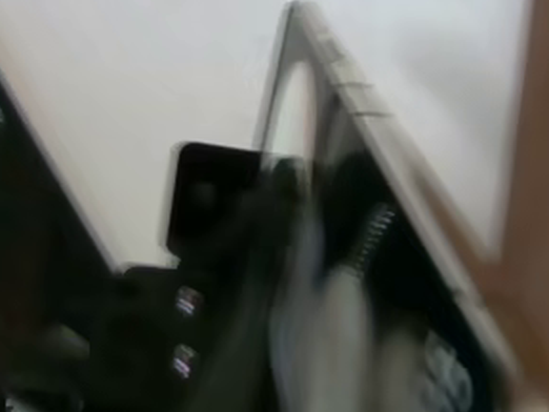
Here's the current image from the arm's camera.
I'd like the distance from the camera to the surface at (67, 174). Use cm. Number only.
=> 48.2
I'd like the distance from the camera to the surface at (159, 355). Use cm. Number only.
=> 18.9
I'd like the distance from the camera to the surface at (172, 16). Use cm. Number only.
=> 40.1
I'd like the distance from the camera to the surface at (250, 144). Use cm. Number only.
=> 49.5
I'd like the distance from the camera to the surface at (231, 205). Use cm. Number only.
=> 25.1
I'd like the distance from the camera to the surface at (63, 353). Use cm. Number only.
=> 27.4
